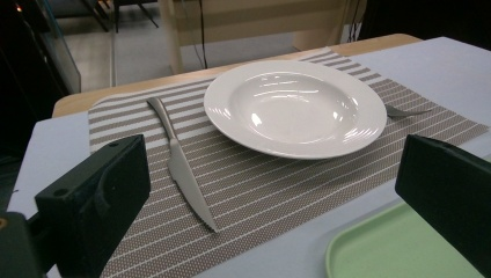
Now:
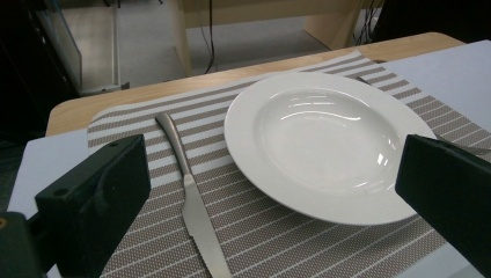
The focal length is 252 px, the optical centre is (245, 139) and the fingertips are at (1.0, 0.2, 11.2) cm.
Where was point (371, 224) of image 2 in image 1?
[326, 157]
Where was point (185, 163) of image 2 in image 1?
[171, 131]
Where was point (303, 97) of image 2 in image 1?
[272, 78]
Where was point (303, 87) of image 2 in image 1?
[272, 72]
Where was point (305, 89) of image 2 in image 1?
[273, 73]
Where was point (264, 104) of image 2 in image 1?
[239, 85]
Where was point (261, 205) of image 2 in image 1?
[236, 159]
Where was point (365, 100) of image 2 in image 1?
[324, 79]
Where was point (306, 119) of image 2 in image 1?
[275, 97]
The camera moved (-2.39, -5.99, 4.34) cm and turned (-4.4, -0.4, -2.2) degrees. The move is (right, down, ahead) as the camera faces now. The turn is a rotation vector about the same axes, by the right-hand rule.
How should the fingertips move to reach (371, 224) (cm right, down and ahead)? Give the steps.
Same point in image 1: (326, 157)
Lens distortion: small
Without the rotation = (326, 157) rotated by (4.4, 0.4, 2.2) degrees = (327, 141)
Parallax in y = 141 − 224 = -83 px
Pixels from centre = 141 − 139 = 2 px
Depth = (focal length × move down − pixels from centre × move ahead) / parallax = (252 × (-5.99) − 2 × 4.34) / (-83) = (-1509.48 − 8.68) / (-83) = -1518.16 / (-83) = 18.3 cm
Right of the camera = (x − centre x) × depth / focal length = (371 − 245) × 18.3 / 252 = 9.2 cm
Down from the camera = (y − centre y) × depth / focal length = (224 − 139) × 18.3 / 252 = 6.2 cm
Offset = (right, down, depth) − fingertips = (9.2, 6.2, 18.3) − (1.0, 0.2, 11.2) = (8.2, 6.0, 7.1) cm
Between the fingers? no
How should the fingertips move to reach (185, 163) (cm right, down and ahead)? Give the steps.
Same point in image 1: (171, 131)
Lens distortion: small
Without the rotation = (171, 131) rotated by (4.4, 0.4, 2.2) degrees = (173, 109)
Parallax in y = 109 − 163 = -54 px
Pixels from centre = 109 − 139 = -30 px
Depth = (focal length × move down − pixels from centre × move ahead) / parallax = (252 × (-5.99) − (-30) × 4.34) / (-54) = (-1509.48 − (-130.2)) / (-54) = -1379.28 / (-54) = 25.5 cm
Right of the camera = (x − centre x) × depth / focal length = (185 − 245) × 25.5 / 252 = -6.1 cm
Down from the camera = (y − centre y) × depth / focal length = (163 − 139) × 25.5 / 252 = 2.4 cm
Offset = (right, down, depth) − fingertips = (-6.1, 2.4, 25.5) − (1.0, 0.2, 11.2) = (-7.1, 2.2, 14.3) cm
Between the fingers? no
